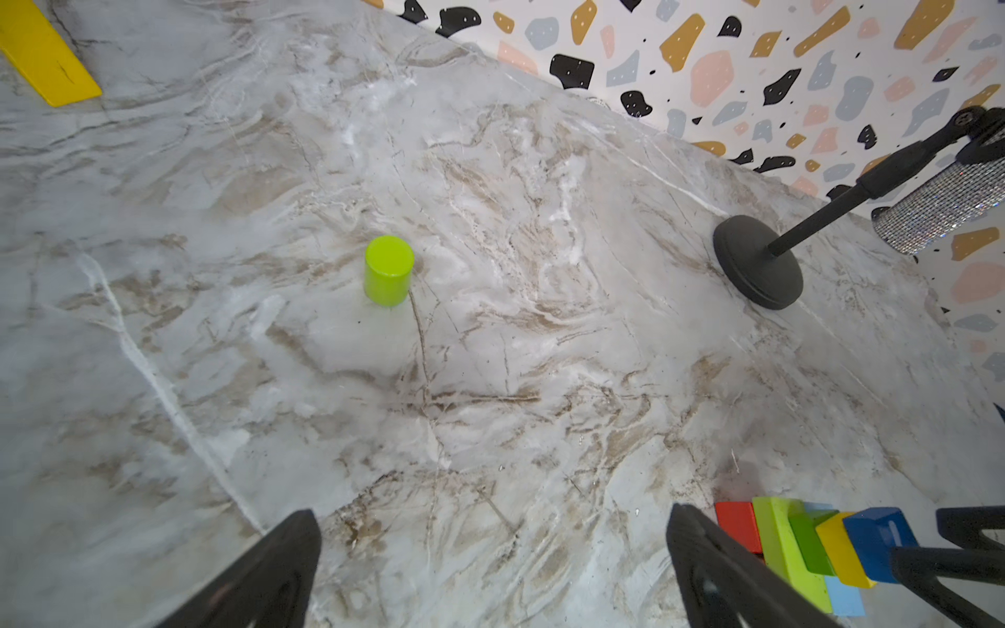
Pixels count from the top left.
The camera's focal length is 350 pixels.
In image terms, which way, right or left, should the gripper shift to go from the lime green cylinder at [388, 277] over to the tower? Format: JSON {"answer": "right"}
If the tower is going to bump into the lime green cylinder at [388, 277] by moving sideways, it has to move which way in the picture, left or right? Format: JSON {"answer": "left"}
If the photo were read like a map with north at the top, which of the lime green cylinder at [388, 277] or the tower would be further south? Format: JSON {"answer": "the tower"}
With scissors working down from the picture's top, which of the lime green cylinder at [388, 277] or the tower do they reach first? Format: JSON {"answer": "the lime green cylinder"}
